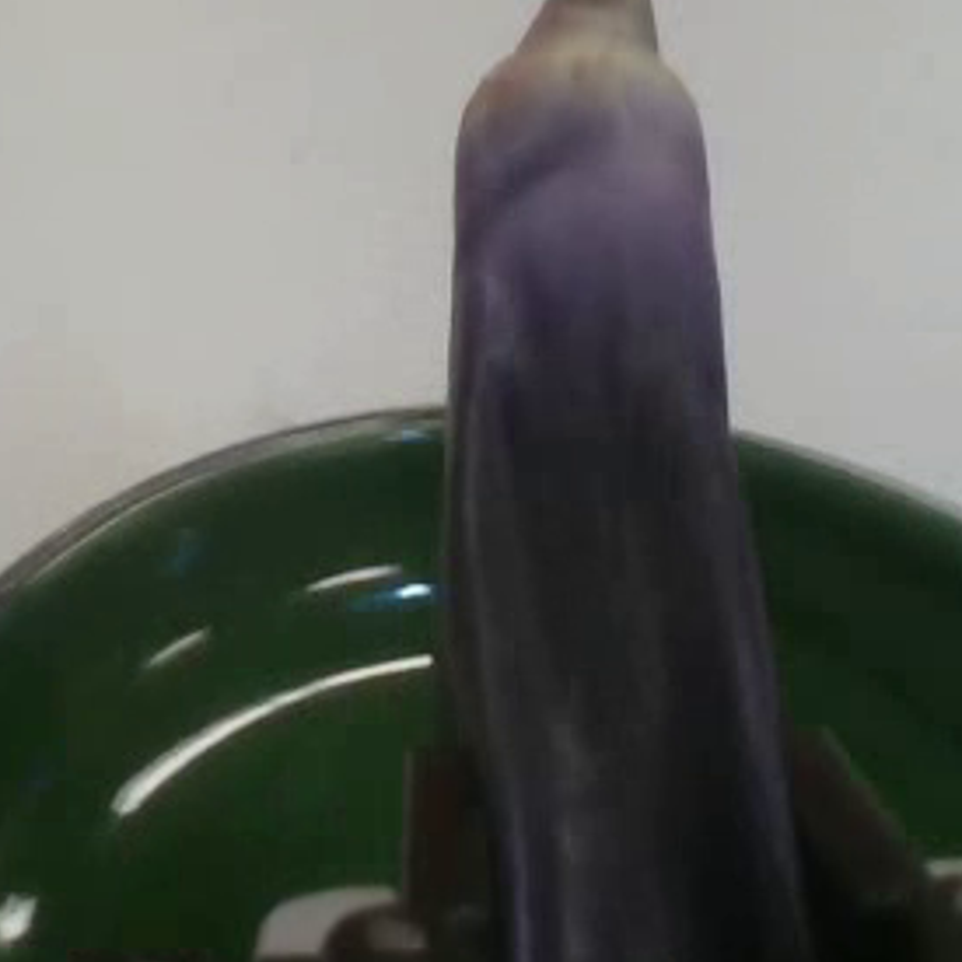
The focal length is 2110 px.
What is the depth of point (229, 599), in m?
0.348
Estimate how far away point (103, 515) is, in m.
0.340
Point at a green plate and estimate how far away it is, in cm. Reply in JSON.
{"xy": [152, 743], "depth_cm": 33.6}
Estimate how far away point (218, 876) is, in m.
0.325
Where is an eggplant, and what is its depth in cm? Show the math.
Pixel: (610, 683)
Edges: (445, 597), (752, 548)
Size in the image = sqrt((752 - 445)^2 + (597 - 548)^2) = 311 px
True size: about 2.5 cm
Distance = focal length * true size / size in the image = 2110 * 2.5 / 311 = 17.0 cm
